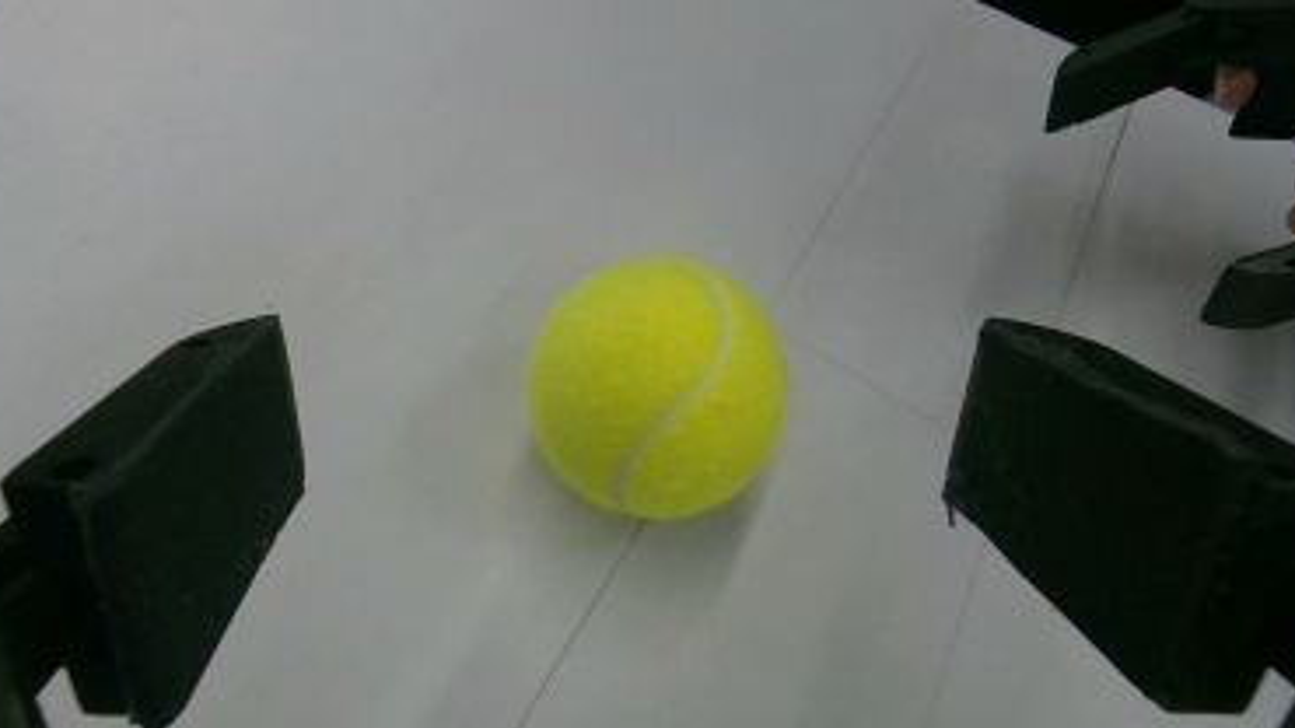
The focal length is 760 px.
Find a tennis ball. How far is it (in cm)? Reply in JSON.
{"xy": [656, 376], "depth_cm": 16.8}
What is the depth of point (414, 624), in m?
0.19
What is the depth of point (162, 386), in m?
0.08
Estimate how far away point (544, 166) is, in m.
0.28
